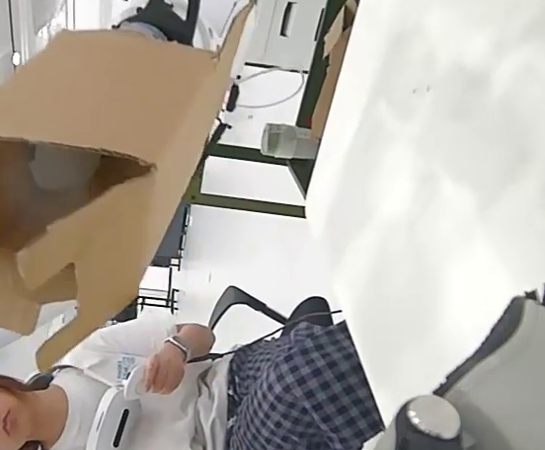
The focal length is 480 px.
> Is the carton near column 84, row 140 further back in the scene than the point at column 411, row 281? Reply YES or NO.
NO
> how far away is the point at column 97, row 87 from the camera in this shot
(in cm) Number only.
20.0
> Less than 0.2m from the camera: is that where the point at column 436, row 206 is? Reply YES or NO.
NO
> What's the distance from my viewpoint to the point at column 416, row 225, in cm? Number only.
42.2
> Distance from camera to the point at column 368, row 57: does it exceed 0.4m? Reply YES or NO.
YES
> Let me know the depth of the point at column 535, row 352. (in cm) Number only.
8.5
